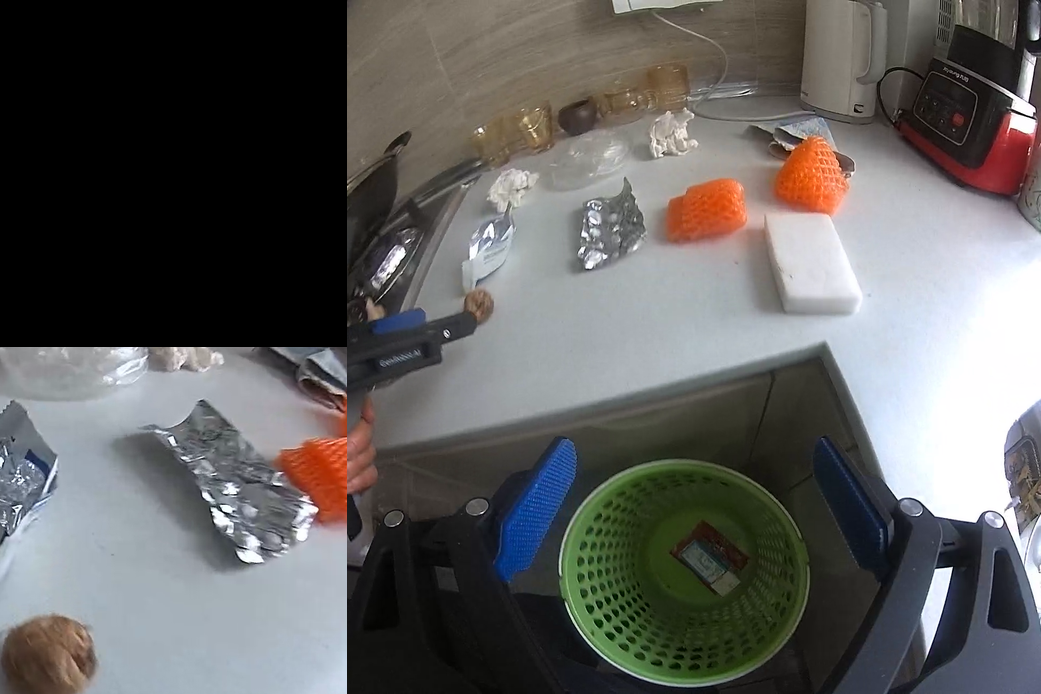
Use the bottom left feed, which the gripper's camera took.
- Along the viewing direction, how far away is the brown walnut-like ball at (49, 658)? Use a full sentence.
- The photo places the brown walnut-like ball at (49, 658) at a depth of 5.1in.
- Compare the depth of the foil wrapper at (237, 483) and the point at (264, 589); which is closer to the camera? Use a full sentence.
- For the foil wrapper at (237, 483) versus the point at (264, 589), closer to the camera is the point at (264, 589).
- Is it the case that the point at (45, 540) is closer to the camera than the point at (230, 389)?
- yes
